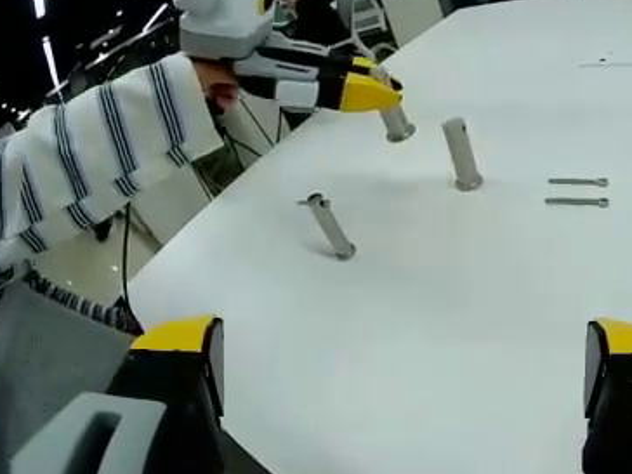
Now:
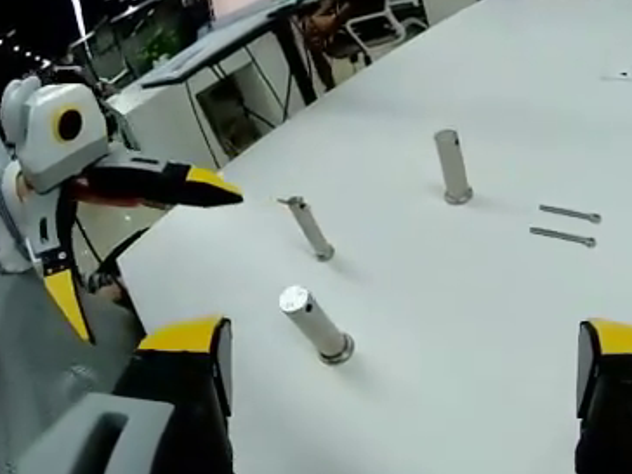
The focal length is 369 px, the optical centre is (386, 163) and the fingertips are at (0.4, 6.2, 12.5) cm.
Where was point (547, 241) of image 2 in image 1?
[559, 210]
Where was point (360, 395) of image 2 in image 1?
[376, 388]
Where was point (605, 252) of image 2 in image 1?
[616, 213]
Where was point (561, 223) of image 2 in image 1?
[571, 191]
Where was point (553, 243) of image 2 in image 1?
[565, 211]
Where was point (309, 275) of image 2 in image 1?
[330, 274]
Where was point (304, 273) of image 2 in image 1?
[324, 273]
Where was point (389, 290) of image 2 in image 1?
[413, 276]
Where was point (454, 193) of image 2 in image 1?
[464, 180]
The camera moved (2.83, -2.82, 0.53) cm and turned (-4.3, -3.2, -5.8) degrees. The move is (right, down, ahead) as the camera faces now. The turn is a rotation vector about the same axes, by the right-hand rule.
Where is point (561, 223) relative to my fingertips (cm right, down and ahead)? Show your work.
In image 1: (571, 191)
Lens distortion: large, but it has little effect on this depth
Corrected for the turn = (571, 191) rotated by (4.3, 3.2, 5.8) degrees = (594, 184)
Disparity in y = 184 - 223 = -39 px
Pixels from centre = 184 - 163 = 21 px
Depth = (focal length * move down - pixels from centre * move ahead) / disparity = (369 * (-2.82) - 21 * 0.53) / (-39) = (-1040.58 - 11.13) / (-39) = -1051.71 / (-39) = 27.0 cm
Right of the camera ~ 14.1 cm
Down from the camera ~ 4.7 cm
Offset = (right, down, depth) - fingertips = (14.1, 4.7, 27.0) - (0.4, 6.2, 12.5) = (13.7, -1.5, 14.5) cm
Between the fingers? no
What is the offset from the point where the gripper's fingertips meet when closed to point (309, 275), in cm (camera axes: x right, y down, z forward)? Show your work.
In image 1: (330, 274)
Lens distortion: small
Corrected for the turn = (330, 274) rotated by (4.3, 3.2, 5.8) degrees = (343, 239)
Disparity in y = 239 - 275 = -36 px
Pixels from centre = 239 - 163 = 76 px
Depth = (focal length * move down - pixels from centre * move ahead) / disparity = (369 * (-2.82) - 76 * 0.53) / (-36) = (-1040.58 - 40.28) / (-36) = -1080.86 / (-36) = 30.0 cm
Right of the camera ~ -6.5 cm
Down from the camera ~ 9.5 cm
Offset = (right, down, depth) - fingertips = (-6.5, 9.5, 30.0) - (0.4, 6.2, 12.5) = (-6.9, 3.3, 17.5) cm
Between the fingers? no
